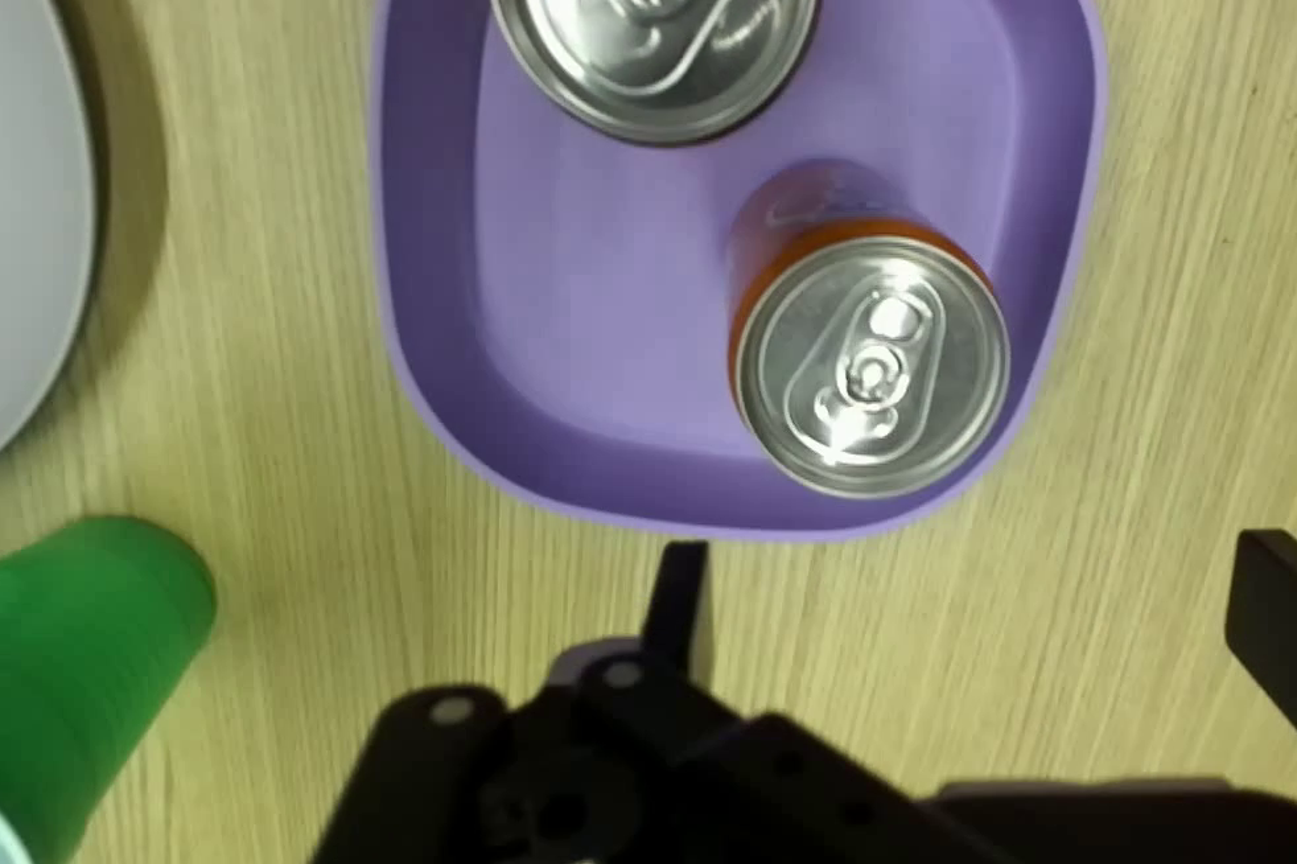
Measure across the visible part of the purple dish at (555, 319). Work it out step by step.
Physical size ≈ 18.3 cm
Opposite edges: (379, 270), (1074, 270)
Size in pixels = 1074 − 379 = 695 px
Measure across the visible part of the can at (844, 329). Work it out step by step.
Physical size ≈ 5.2 cm
Opposite edges: (733, 329), (1005, 329)
Size in pixels = 1005 − 733 = 272 px
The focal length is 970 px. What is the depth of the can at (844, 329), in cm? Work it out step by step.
Depth = focal length × physical size / size in pixels = 970 × 5.2 / 272 = 18.5 cm
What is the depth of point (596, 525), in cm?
32.0
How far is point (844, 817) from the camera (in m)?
0.09
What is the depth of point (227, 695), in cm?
34.5
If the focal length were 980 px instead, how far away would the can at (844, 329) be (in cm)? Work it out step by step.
Depth = focal length × physical size / size in pixels = 980 × 5.2 / 272 = 18.7 cm
